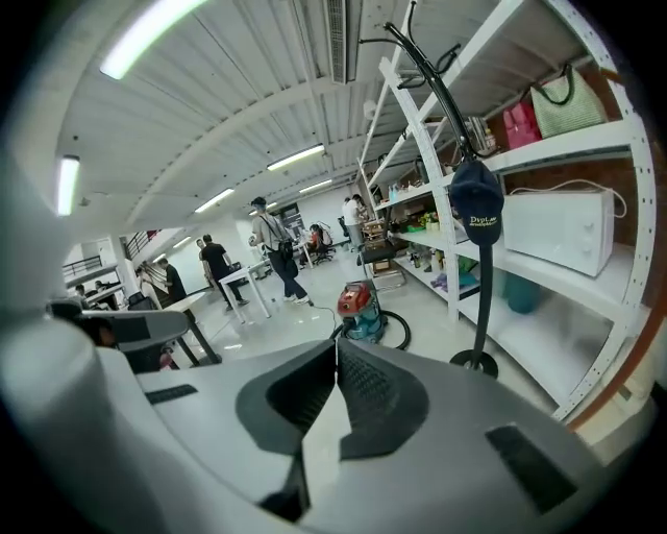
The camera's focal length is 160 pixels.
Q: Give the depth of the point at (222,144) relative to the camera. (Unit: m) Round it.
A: Roughly 2.0 metres from the viewpoint.
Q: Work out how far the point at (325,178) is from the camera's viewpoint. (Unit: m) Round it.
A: 5.5 metres, roughly.
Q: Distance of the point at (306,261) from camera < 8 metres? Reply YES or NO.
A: YES.
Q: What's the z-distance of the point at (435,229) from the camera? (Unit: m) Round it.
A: Around 1.4 metres.
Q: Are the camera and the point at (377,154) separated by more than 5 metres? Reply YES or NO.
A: NO.
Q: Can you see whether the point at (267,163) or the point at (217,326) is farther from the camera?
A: The point at (267,163) is the farther one.
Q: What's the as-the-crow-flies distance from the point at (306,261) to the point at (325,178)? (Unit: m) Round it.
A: 3.2 metres
